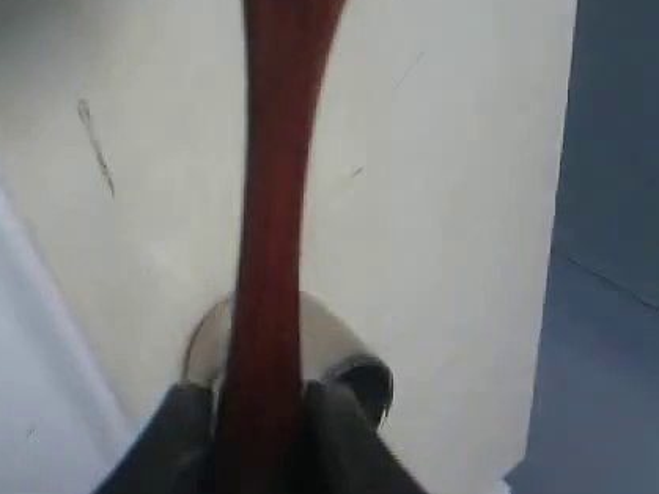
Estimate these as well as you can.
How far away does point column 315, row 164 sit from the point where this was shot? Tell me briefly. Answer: Its depth is about 36.2 cm.
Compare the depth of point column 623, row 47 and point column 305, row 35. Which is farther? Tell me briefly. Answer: The farther one is point column 623, row 47.
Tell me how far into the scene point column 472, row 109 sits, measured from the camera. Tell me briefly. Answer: 43.1 cm, roughly.
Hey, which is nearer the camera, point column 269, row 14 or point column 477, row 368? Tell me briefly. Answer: Point column 269, row 14, it seems.
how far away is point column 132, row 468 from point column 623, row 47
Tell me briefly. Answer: The distance is about 62.5 cm.
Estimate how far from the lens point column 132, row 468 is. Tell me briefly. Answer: Around 8.8 cm.
